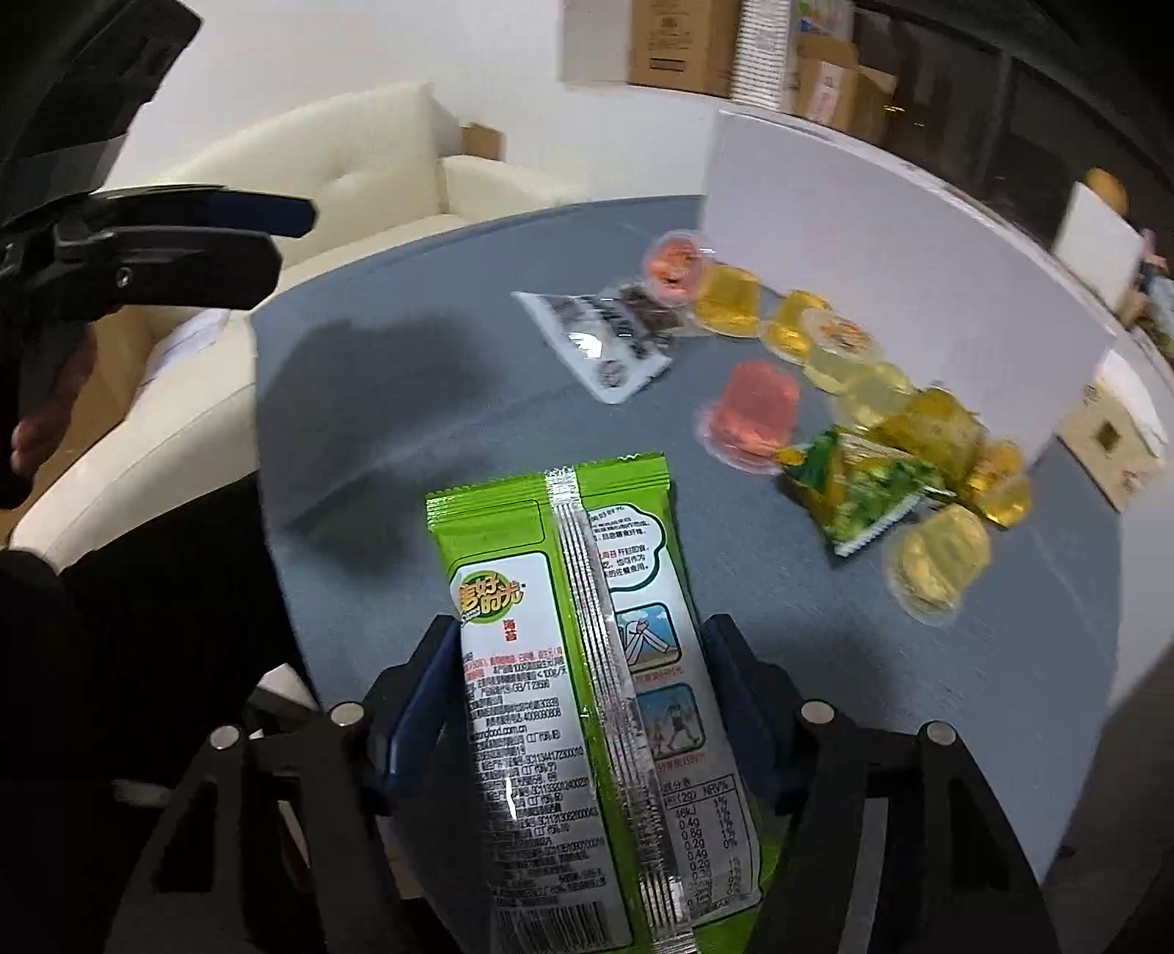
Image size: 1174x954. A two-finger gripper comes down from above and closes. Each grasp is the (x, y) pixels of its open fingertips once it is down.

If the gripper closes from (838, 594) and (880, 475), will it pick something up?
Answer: Yes

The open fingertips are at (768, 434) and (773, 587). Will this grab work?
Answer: No

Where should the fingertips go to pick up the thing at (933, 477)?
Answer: [[802, 441], [893, 560]]

